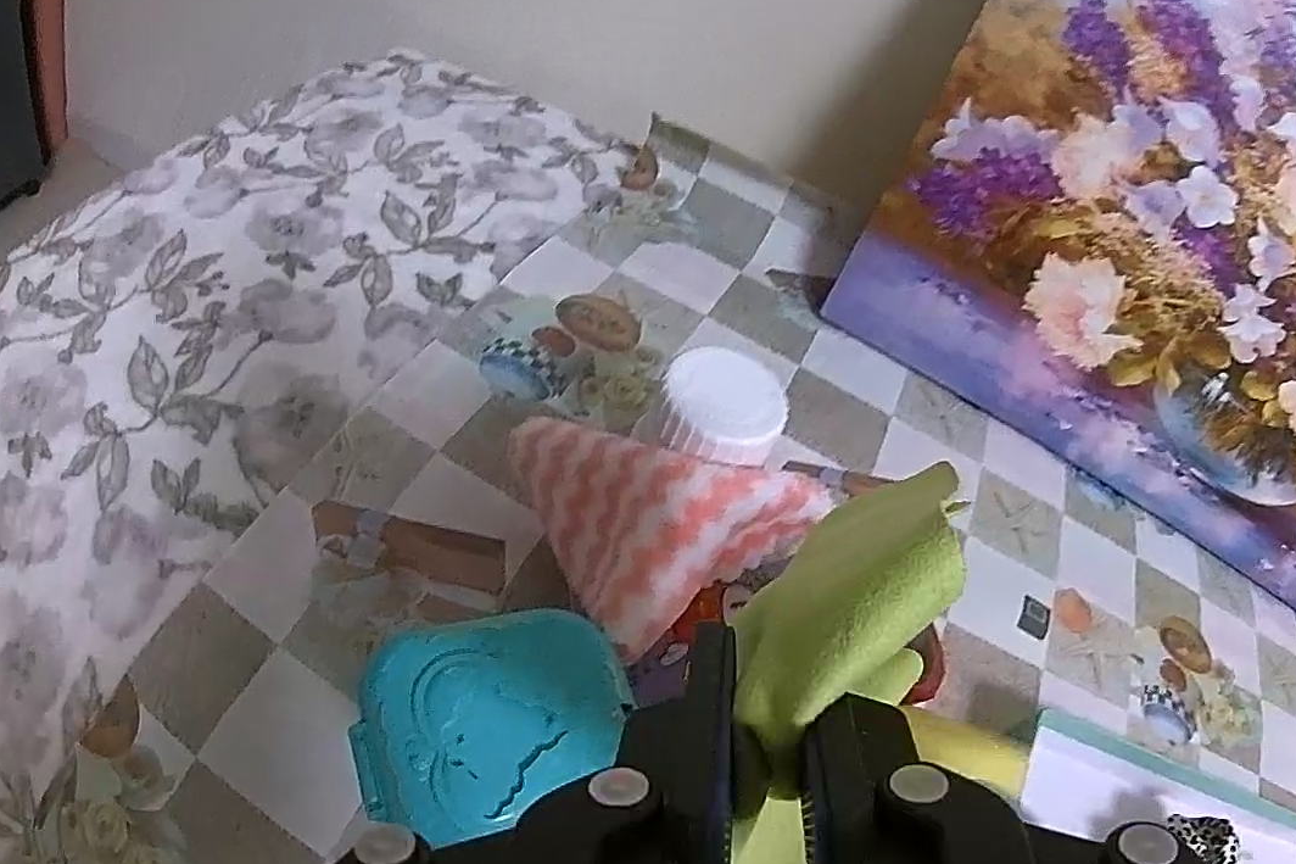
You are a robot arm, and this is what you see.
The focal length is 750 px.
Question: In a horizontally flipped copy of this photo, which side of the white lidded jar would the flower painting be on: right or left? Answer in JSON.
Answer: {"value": "left"}

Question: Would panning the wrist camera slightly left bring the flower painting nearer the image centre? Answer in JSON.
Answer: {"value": "no"}

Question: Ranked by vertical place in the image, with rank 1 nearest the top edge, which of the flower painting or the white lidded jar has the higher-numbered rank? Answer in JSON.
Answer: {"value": "the white lidded jar"}

